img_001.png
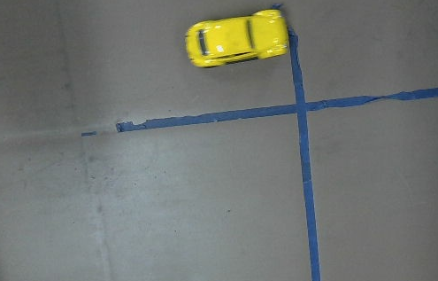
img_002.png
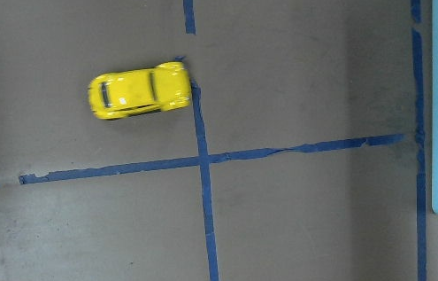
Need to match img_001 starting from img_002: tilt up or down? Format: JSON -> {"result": "down"}
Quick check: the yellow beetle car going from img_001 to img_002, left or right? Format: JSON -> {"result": "left"}
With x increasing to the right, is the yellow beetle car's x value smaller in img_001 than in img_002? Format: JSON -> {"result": "no"}
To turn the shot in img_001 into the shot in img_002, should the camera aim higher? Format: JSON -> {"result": "yes"}
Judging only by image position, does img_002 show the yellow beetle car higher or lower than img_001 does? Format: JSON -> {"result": "lower"}
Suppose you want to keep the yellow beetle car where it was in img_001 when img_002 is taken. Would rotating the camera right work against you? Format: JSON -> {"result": "yes"}
